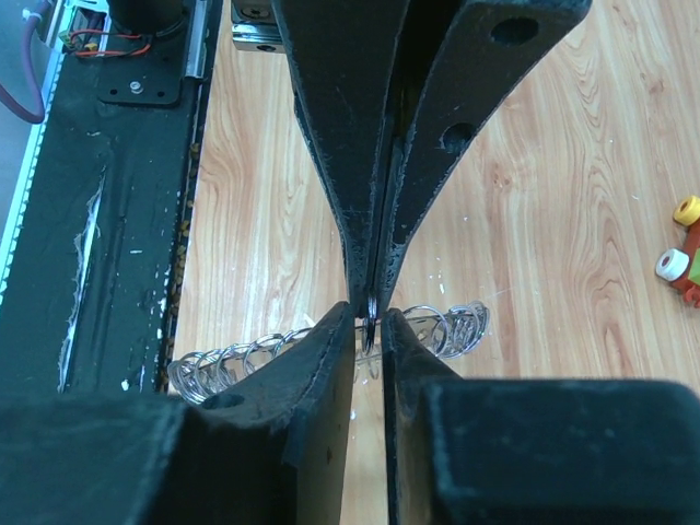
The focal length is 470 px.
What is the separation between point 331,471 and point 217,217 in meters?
0.331

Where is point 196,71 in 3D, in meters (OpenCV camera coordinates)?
(-0.142, -0.178, 0.447)

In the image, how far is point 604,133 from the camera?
17.91 inches

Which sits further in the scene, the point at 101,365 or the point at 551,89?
the point at 551,89

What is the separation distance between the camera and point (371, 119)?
3.78 inches

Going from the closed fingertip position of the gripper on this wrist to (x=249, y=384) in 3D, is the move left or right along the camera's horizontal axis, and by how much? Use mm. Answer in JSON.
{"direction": "left", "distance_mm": 24}

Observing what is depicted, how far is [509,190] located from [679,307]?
0.185m

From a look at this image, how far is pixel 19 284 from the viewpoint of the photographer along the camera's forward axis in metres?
0.374

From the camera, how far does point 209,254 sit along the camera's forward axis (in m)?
0.393

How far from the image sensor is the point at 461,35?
7.6 centimetres

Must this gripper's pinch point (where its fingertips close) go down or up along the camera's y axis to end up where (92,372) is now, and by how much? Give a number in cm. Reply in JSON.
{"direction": "down", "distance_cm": 6.3}

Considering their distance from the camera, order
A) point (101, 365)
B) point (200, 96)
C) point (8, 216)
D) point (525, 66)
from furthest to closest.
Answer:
point (200, 96), point (8, 216), point (101, 365), point (525, 66)

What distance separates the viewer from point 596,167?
44.1 cm

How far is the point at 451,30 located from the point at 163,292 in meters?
0.352

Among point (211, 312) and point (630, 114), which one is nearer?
point (211, 312)

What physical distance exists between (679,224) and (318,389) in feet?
1.549

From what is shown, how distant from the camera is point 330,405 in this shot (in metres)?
0.099

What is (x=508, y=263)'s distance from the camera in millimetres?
403

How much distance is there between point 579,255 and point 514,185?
87 millimetres

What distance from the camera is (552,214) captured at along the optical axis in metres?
0.421

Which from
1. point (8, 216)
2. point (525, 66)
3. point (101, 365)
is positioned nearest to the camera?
point (525, 66)

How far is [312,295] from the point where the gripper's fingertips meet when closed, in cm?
23.8

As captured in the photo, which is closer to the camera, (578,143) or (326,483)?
(326,483)

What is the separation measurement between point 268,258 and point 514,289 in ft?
0.690

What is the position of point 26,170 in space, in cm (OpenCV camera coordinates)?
(-26.7, -7.7, 40.6)

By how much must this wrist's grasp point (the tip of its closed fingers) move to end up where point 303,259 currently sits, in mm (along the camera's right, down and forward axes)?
(-43, -19, 245)

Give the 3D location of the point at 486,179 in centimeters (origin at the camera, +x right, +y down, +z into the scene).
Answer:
(12.8, -7.7, 43.0)
